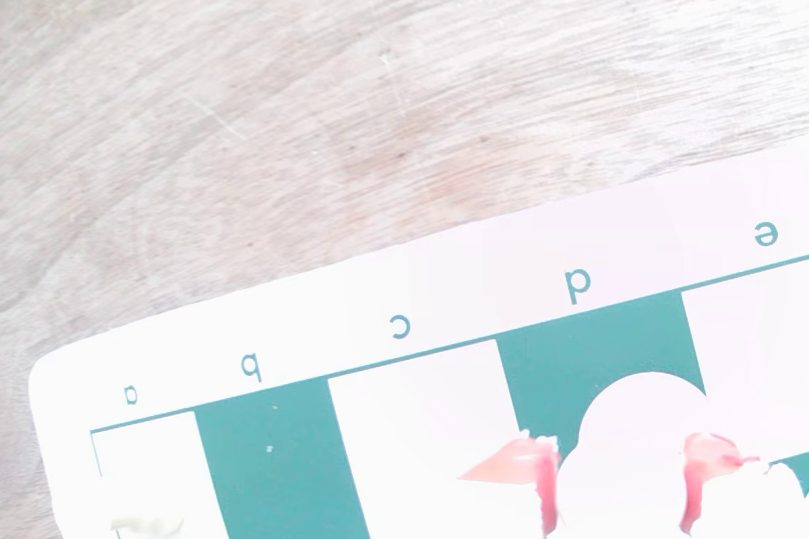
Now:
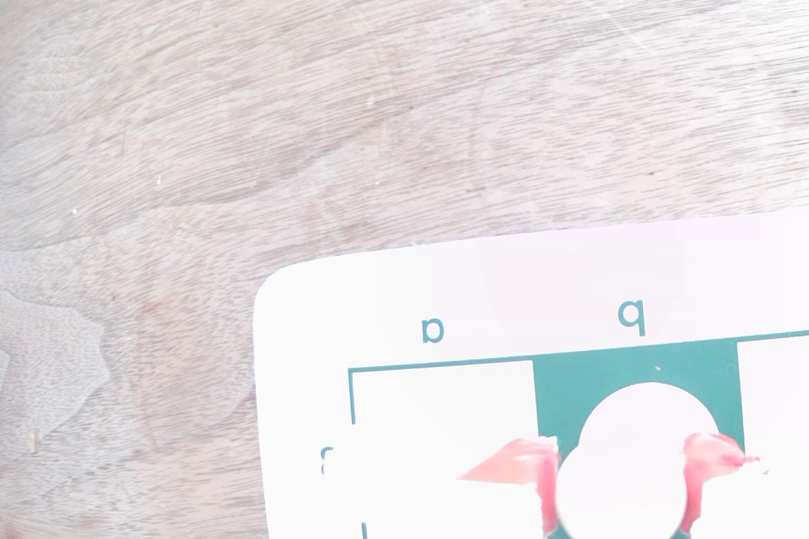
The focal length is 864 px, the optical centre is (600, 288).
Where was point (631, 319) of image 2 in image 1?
[250, 369]
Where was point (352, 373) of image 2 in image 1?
[92, 434]
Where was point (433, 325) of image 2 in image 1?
[130, 391]
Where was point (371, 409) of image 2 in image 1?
[109, 461]
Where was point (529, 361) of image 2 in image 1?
[191, 411]
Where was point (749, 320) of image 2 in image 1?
[333, 358]
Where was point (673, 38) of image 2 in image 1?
[258, 121]
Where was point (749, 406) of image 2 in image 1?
[346, 431]
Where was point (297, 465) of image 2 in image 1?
[75, 507]
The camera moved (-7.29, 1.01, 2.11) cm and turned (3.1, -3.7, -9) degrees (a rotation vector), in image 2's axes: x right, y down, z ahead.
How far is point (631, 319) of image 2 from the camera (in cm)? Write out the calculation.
In image 1: (250, 369)
Lens distortion: too large to triangulate
Estimated depth ≈ 15.5 cm
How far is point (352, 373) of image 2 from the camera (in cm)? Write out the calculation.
In image 1: (92, 434)
Lens distortion: too large to triangulate
Estimated depth ≈ 16.2 cm
